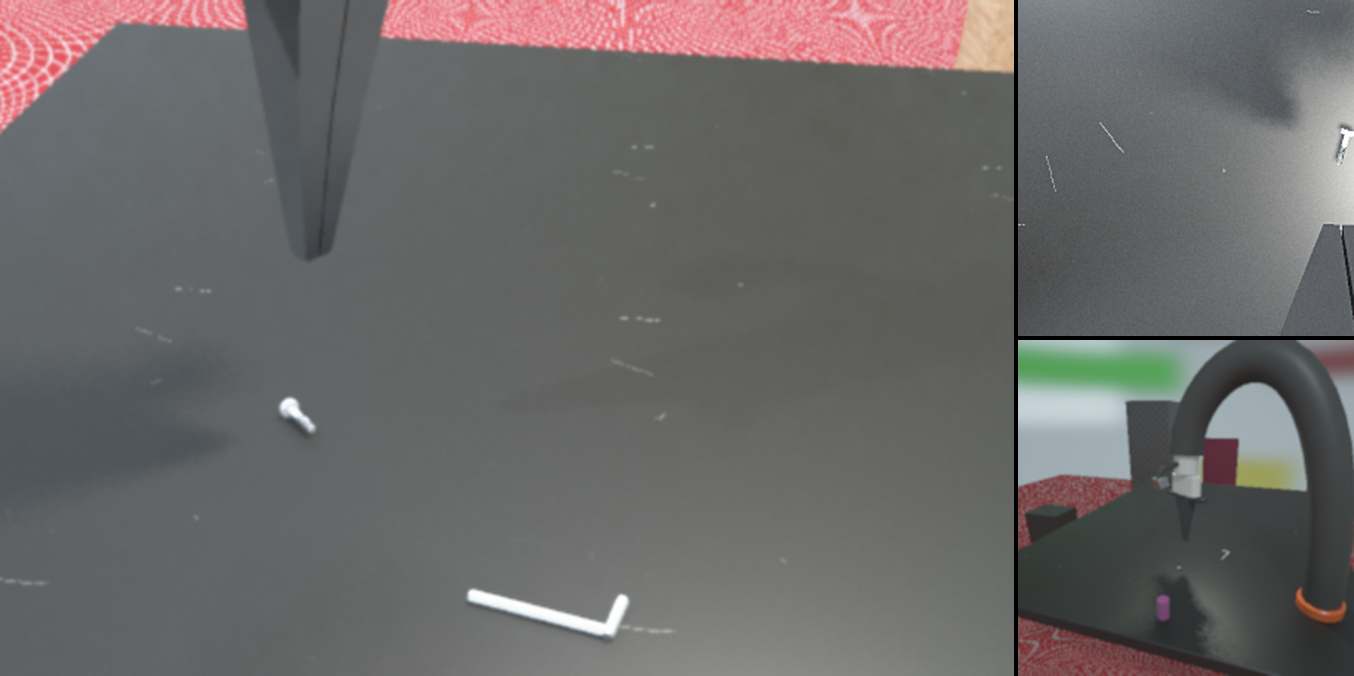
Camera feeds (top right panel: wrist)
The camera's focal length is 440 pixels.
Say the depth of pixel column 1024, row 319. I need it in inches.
12.3
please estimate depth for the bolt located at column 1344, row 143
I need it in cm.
21.2
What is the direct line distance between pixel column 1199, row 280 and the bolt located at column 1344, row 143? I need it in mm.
119
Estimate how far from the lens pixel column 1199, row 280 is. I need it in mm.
267
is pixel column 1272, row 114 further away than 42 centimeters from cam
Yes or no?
No
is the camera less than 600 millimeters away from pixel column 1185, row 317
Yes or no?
Yes
